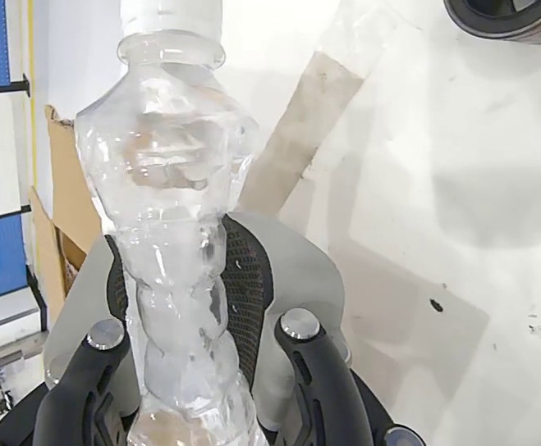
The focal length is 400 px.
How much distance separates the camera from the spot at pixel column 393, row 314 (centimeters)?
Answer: About 32.1 cm.
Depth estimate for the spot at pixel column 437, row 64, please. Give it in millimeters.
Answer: It's 248 mm away.
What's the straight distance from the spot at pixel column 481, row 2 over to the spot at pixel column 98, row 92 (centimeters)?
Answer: ~225.1 cm
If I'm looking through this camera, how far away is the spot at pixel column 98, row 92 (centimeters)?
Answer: Approximately 206.6 cm.
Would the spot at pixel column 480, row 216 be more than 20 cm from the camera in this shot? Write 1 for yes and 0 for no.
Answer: 1
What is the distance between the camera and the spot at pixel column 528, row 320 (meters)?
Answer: I'd estimate 0.250 m.
